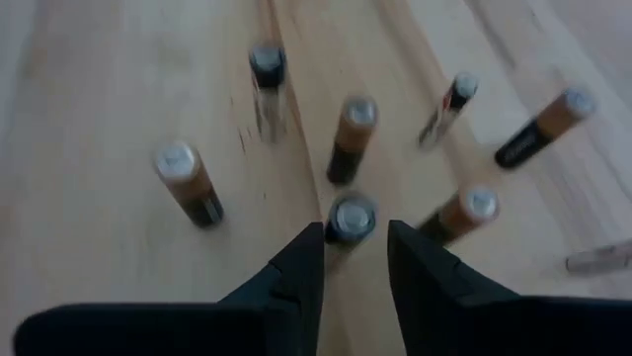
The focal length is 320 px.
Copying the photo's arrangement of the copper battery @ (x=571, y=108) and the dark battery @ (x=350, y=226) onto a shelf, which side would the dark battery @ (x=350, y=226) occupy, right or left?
left
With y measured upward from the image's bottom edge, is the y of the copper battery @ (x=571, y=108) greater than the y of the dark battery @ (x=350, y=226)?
yes
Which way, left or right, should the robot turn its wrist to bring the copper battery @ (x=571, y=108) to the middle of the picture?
right
